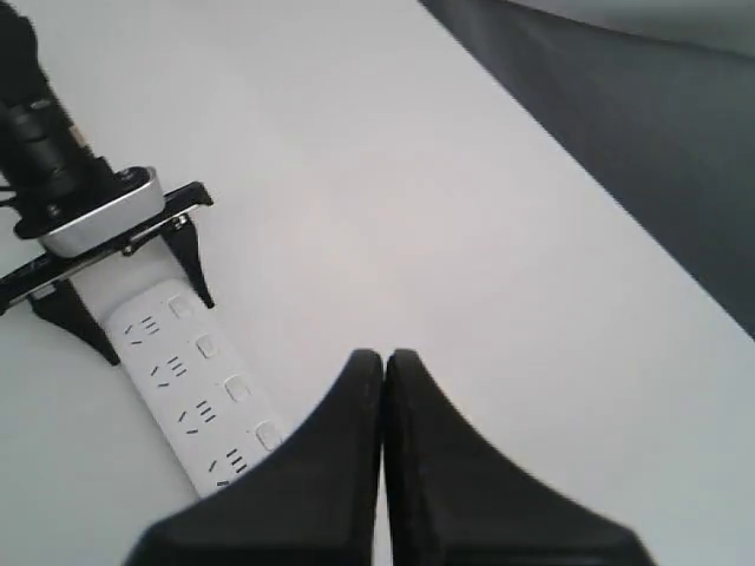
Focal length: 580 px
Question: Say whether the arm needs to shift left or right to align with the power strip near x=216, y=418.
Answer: left

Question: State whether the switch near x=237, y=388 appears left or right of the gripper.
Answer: left

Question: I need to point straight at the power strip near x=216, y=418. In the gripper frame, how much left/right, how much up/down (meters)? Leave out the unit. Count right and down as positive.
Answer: (-0.109, 0.171)

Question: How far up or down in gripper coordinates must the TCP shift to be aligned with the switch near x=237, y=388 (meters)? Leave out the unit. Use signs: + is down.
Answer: 0.159

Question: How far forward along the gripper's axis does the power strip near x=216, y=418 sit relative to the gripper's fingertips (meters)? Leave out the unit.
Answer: 0.241

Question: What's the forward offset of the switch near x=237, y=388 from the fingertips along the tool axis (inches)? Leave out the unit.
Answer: 10.2

